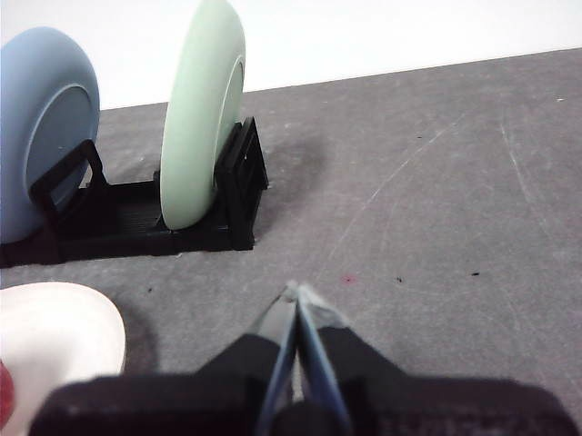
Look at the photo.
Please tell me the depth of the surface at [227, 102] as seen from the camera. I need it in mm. 313 millimetres.
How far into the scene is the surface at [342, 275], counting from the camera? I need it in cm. 31 centimetres.
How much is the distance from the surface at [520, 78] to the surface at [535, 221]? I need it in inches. 14 inches.
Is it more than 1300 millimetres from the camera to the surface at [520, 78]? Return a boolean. False
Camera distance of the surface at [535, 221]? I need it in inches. 13 inches.
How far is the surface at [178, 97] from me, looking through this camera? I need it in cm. 26 centimetres.
